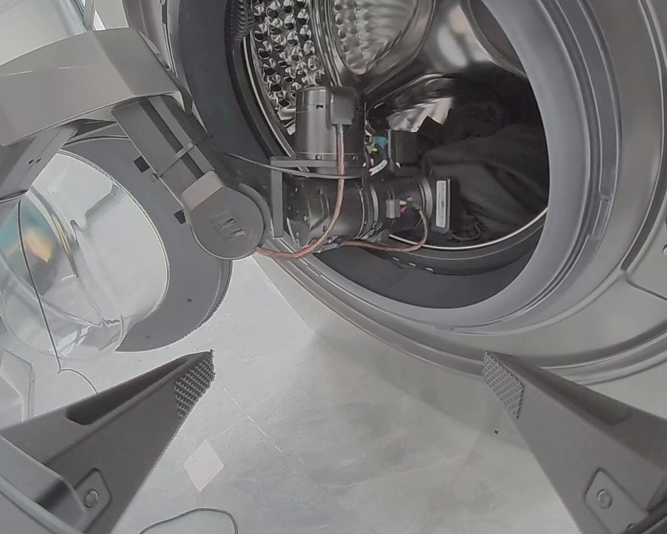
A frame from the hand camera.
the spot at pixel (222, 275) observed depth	387 millimeters.
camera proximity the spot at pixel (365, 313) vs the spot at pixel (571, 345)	The spot at pixel (571, 345).
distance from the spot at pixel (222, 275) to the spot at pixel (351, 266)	183 millimeters.
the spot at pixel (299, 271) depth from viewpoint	397 millimeters.
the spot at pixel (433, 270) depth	267 millimeters.
